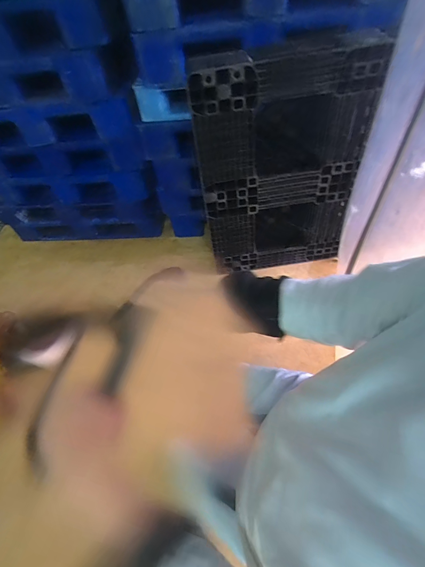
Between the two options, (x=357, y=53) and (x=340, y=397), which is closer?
(x=340, y=397)

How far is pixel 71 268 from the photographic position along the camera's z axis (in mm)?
1831

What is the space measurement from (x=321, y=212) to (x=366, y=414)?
141.5 centimetres

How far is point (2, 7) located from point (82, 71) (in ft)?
1.092

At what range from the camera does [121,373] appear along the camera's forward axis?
140.0cm

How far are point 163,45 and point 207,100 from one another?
0.344m

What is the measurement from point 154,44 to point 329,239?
120.2 centimetres

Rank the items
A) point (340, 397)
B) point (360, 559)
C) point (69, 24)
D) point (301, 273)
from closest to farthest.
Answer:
1. point (360, 559)
2. point (340, 397)
3. point (69, 24)
4. point (301, 273)

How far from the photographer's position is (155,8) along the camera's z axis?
1070 mm

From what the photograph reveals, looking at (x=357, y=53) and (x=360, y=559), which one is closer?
(x=360, y=559)

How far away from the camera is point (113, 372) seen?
1400 mm

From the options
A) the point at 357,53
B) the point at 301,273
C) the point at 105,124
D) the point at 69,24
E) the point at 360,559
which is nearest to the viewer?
the point at 360,559

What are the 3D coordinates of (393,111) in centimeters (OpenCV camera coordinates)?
(64.2, -61.2, 109.1)

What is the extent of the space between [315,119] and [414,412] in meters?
1.268

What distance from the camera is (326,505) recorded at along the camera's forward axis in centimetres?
22.1

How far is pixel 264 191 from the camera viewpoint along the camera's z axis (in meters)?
1.372

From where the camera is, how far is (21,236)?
2.149 meters

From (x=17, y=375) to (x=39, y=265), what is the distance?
82.9 cm

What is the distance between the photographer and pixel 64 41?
1276mm

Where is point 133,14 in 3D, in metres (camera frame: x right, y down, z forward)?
(-0.282, -0.958, 1.092)

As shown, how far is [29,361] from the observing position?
124.9 centimetres

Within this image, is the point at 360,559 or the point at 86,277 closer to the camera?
the point at 360,559

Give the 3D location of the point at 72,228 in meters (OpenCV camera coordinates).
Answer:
(-0.948, -0.374, 2.077)
